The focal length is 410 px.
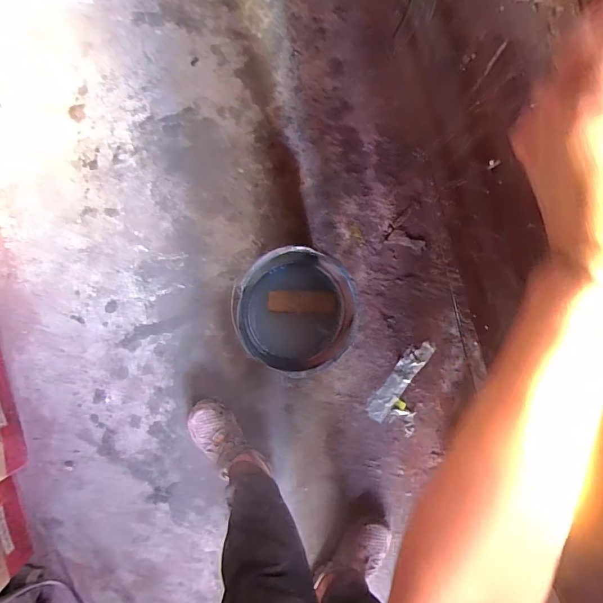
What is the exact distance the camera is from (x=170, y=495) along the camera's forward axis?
3.362ft

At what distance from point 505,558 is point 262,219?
35.15 inches

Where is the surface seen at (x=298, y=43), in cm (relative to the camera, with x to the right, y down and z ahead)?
(-0.8, -64.3, 101.5)

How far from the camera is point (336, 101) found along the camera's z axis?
1043 mm

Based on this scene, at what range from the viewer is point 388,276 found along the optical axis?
1.10 m

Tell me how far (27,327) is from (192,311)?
0.34 m

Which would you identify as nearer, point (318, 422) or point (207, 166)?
point (207, 166)

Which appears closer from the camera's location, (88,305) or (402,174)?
(88,305)

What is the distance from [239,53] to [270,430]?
3.068 ft

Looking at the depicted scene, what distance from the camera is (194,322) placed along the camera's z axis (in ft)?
3.34

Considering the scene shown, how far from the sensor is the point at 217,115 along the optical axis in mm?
983

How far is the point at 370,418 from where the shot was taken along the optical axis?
1092 mm

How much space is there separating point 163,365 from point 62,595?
56.7 centimetres

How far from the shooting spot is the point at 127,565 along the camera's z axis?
1003 mm

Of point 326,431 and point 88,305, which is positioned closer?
point 88,305

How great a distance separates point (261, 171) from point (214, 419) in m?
0.62

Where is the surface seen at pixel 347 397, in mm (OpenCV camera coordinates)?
(121, 253, 1077)

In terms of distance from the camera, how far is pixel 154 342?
1003 millimetres

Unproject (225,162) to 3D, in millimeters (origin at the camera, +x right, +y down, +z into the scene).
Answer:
(-187, -341, 1001)

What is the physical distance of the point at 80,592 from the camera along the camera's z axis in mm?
964

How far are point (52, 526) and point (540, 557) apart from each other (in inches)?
42.63
